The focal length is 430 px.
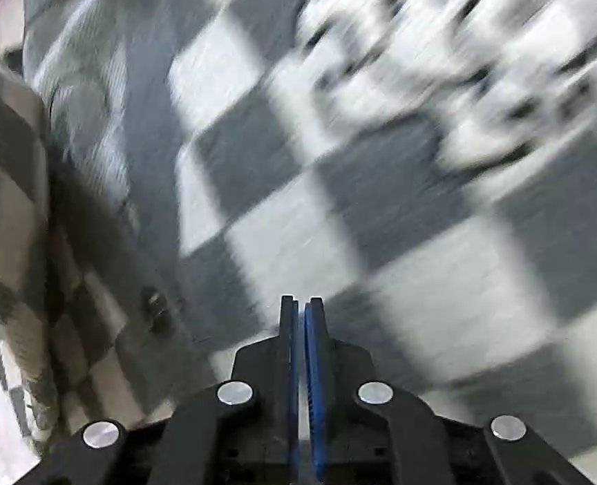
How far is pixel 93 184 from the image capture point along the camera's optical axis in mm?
205

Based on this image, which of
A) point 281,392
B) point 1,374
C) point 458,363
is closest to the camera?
point 281,392

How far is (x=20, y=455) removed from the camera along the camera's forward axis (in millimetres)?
367

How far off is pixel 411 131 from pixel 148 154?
0.121m

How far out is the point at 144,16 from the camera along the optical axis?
183 millimetres

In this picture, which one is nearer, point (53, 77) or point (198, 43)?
point (198, 43)

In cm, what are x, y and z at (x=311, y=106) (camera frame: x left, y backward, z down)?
(-0.5, -14.1, -4.6)

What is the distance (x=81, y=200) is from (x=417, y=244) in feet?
0.582

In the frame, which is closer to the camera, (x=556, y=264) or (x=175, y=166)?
(x=556, y=264)

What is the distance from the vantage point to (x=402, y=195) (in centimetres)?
12.5

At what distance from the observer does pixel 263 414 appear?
79mm

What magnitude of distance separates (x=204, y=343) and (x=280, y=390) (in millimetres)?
94

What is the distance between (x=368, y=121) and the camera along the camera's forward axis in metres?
0.130

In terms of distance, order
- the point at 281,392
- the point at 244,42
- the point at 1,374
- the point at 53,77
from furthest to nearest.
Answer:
the point at 1,374
the point at 53,77
the point at 244,42
the point at 281,392

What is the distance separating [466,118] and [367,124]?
0.032 metres

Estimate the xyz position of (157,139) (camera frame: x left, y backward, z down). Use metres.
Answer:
(0.064, -0.182, -0.046)

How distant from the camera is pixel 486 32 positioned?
105 mm

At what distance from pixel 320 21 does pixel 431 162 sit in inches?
2.56

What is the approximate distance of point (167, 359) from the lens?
0.602 ft

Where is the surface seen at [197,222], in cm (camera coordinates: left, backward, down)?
(4.1, -17.0, -0.8)

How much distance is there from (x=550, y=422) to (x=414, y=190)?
83 mm

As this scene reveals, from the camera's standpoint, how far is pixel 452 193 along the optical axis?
0.116m

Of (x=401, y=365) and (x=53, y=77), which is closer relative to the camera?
(x=401, y=365)
